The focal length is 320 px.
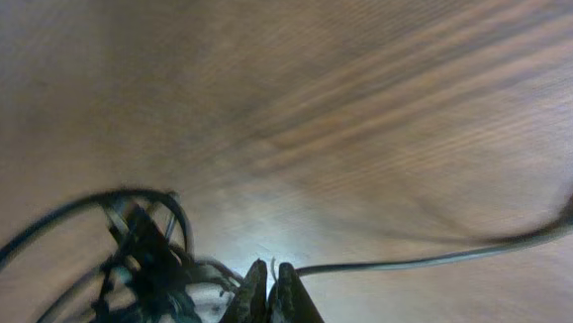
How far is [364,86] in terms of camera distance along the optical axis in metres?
0.17

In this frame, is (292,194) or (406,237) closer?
(406,237)

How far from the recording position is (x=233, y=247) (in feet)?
0.77

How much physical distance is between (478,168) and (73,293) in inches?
16.64

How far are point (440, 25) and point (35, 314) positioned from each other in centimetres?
56.9

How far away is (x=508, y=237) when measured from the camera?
157 mm

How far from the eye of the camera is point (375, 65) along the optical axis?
0.527 feet

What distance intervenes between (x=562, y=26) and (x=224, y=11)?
0.16 meters

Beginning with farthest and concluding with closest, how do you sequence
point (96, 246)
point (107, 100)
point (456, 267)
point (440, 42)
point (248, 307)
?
point (96, 246) > point (107, 100) > point (456, 267) > point (440, 42) > point (248, 307)

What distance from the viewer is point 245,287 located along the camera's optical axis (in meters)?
0.07

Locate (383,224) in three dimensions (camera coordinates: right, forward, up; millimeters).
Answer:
(54, 182, -35)

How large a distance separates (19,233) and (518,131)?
1.645 ft

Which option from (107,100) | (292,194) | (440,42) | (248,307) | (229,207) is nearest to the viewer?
(248,307)

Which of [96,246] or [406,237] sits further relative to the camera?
[96,246]

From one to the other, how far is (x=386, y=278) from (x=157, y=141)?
0.18 meters

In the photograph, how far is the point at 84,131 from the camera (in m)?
0.27

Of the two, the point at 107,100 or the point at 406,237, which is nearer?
the point at 406,237

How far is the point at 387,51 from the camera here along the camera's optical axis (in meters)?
0.16

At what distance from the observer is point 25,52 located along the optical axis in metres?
0.28

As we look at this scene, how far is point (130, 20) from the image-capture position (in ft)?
0.72

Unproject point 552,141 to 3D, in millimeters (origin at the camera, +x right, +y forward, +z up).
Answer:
(114, 140, 9)

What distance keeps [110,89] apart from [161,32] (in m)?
0.07

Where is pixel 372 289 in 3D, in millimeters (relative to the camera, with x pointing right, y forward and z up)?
(52, 196, -78)
